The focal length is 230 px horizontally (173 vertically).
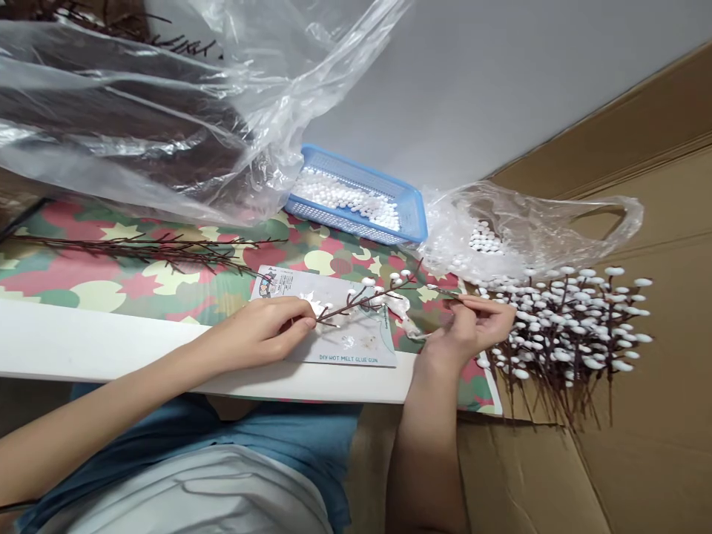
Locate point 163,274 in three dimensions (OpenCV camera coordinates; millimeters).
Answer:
(-214, 11, 223)

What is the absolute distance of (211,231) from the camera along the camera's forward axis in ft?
0.91

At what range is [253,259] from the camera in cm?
29.1

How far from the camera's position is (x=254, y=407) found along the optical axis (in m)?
0.41

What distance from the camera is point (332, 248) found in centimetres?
37.6

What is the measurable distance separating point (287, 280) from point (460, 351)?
8.64 inches

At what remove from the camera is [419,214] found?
18.21 inches

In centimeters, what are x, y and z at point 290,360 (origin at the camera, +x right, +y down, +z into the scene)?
(-7.4, 13.8, 25.3)

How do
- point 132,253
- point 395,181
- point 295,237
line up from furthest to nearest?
point 395,181, point 295,237, point 132,253

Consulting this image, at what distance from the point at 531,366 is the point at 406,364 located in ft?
0.79

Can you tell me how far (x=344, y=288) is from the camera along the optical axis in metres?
0.34

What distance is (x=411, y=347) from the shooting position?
1.162 ft

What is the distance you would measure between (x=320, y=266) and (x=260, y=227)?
0.12m

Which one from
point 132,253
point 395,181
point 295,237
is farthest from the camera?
point 395,181

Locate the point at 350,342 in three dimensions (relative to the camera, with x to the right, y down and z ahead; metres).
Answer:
(-0.009, 0.127, 0.300)

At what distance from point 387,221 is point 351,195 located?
0.324ft

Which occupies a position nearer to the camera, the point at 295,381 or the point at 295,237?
the point at 295,381

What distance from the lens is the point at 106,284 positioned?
0.19 meters

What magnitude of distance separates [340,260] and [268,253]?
0.12m

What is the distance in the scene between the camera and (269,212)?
0.751 ft

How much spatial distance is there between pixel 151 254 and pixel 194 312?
0.324 feet

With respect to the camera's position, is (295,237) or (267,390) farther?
(295,237)

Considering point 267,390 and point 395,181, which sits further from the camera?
point 395,181
